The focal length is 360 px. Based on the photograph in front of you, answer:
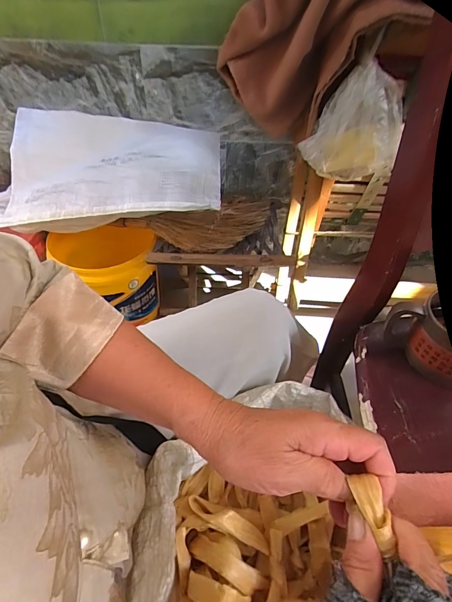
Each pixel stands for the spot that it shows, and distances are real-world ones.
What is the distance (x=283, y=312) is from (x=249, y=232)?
348 mm

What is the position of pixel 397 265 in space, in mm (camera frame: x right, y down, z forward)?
(203, -42, 425)

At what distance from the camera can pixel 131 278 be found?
85.3 cm

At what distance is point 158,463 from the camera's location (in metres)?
0.421

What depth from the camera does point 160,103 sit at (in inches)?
34.30

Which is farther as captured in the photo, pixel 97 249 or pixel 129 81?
pixel 97 249

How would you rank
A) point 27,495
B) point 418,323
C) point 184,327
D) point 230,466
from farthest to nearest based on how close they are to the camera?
point 184,327 → point 418,323 → point 230,466 → point 27,495

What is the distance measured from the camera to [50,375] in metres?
0.286

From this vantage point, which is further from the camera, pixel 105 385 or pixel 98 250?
pixel 98 250

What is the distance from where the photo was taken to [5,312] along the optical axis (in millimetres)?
234

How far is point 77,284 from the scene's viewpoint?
0.295m

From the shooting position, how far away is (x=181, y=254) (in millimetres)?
761

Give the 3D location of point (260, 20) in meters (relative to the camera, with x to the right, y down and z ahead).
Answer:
(0.060, -0.488, 0.623)

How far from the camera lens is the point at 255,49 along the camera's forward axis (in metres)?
0.650

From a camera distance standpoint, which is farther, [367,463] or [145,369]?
[145,369]

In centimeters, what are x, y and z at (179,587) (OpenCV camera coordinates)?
(-5.4, 33.2, 41.3)

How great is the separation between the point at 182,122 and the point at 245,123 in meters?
0.156

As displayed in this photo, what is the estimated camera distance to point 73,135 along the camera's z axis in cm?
86.2

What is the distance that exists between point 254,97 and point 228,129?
20.1 cm

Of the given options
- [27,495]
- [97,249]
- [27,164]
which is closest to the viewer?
[27,495]

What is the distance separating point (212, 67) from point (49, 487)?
903 mm

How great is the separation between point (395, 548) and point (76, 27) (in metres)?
1.045

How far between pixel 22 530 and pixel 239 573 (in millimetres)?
349
